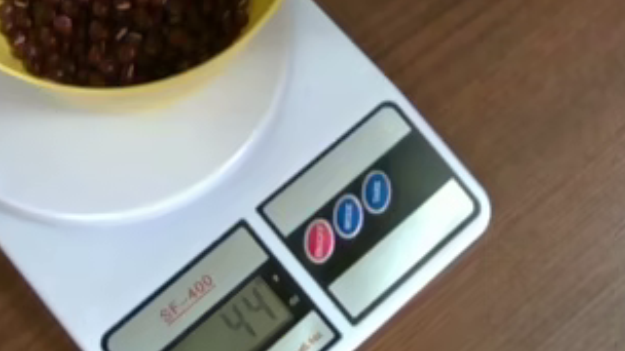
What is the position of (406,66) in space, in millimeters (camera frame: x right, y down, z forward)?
(38, -46, 293)

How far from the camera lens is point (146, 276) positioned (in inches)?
9.08

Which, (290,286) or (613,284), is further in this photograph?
(613,284)

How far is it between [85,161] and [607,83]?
0.220 metres

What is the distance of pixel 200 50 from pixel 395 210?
0.304 feet

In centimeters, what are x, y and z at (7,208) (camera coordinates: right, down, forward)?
(-10.8, 1.1, 22.3)

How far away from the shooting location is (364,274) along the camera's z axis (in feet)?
0.815

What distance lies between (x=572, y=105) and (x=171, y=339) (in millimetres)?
193

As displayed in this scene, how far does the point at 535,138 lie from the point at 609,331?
8.2 cm

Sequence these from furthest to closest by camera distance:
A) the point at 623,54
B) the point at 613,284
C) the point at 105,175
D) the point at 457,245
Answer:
the point at 623,54
the point at 613,284
the point at 457,245
the point at 105,175

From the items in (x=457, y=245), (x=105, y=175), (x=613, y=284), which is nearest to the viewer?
(x=105, y=175)

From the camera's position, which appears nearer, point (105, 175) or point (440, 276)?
point (105, 175)

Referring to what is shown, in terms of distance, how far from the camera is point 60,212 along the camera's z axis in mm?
222

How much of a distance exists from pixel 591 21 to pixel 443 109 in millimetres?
80

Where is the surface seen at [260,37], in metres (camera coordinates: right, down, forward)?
(-0.020, -0.051, 0.250)

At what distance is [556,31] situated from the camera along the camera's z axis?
1.010ft

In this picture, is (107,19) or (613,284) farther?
(613,284)

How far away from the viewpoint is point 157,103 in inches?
8.82

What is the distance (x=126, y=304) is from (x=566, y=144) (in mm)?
191

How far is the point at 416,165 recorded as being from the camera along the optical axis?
0.855 feet

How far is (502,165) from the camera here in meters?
0.287

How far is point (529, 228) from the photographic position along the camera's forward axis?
28.1 centimetres

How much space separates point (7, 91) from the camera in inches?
8.91
